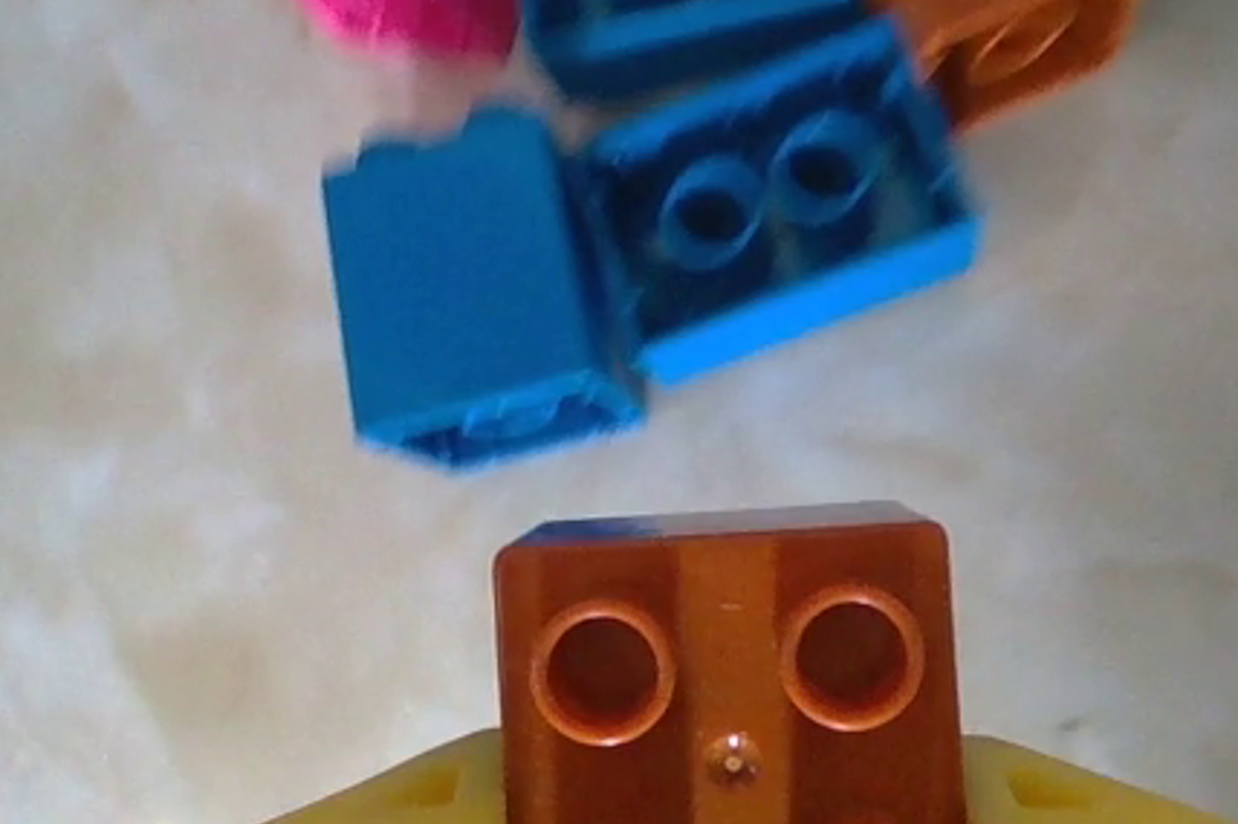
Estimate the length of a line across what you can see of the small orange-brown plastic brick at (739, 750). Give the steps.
True size ≈ 3.0 cm
Endpoints: (504, 763), (957, 738)
Size in pixels = √((957 - 504)² + (763 - 738)²) = 454 px
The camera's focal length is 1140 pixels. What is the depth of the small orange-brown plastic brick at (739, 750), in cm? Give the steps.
Depth = focal length × true size / size in pixels = 1140 × 3.0 / 454 = 7.5 cm
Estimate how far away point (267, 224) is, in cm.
18.9
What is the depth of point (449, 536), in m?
0.17
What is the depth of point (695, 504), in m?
0.17
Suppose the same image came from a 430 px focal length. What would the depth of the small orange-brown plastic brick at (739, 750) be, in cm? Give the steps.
Depth = focal length × true size / size in pixels = 430 × 3.0 / 454 = 2.8 cm
